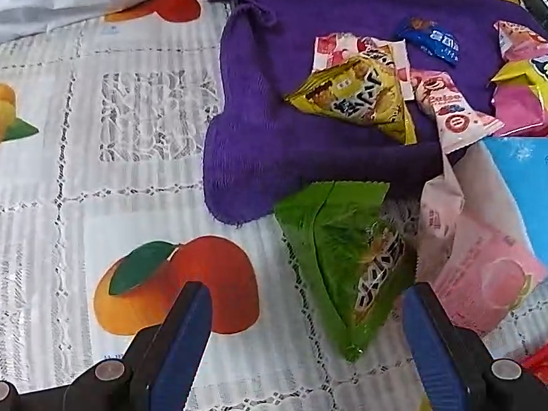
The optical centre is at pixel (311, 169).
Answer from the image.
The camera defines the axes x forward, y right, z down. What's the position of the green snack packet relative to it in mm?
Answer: (181, 21, 35)
